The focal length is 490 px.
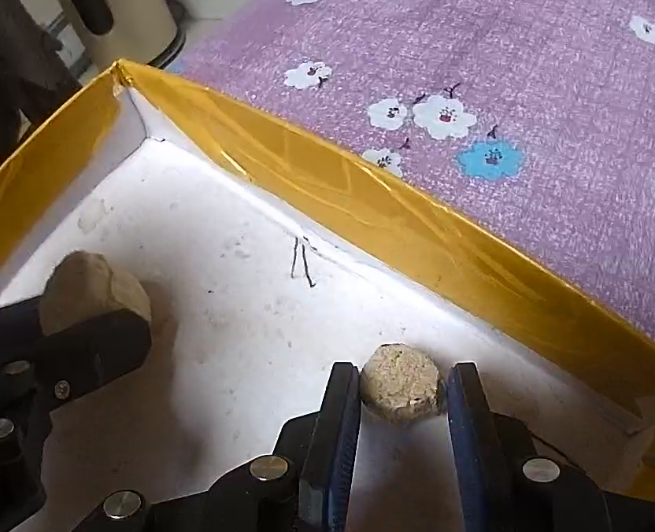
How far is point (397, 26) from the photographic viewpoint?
21.7 centimetres

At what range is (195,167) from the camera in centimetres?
18.7

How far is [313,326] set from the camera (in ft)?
0.479

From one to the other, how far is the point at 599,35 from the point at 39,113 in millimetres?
895

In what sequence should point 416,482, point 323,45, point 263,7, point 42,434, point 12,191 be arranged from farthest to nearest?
point 263,7 > point 323,45 > point 12,191 > point 416,482 > point 42,434

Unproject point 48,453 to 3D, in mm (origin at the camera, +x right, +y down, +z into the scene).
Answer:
(-101, 66, 142)

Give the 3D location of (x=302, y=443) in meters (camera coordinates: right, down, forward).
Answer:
(-0.005, 0.034, 0.090)

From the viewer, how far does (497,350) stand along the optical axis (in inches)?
5.11

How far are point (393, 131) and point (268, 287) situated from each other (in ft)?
0.265

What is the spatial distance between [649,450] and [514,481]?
0.044m

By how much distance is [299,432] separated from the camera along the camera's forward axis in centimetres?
9.4

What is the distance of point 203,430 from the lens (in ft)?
0.452

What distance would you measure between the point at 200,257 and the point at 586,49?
193 millimetres

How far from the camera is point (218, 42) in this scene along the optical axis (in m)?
0.244

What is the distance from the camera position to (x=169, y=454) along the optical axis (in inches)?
5.35

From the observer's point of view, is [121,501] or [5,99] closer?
[121,501]

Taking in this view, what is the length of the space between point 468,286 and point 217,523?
0.280 ft

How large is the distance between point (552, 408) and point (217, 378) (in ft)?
0.324

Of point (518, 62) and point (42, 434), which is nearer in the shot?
point (42, 434)

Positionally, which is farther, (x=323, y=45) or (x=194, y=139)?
(x=323, y=45)

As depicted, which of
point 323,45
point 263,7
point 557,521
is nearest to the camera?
point 557,521

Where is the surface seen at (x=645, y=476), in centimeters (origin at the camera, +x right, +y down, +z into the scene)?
(6.9, 4.8, 8.3)

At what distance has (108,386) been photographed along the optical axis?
0.150m
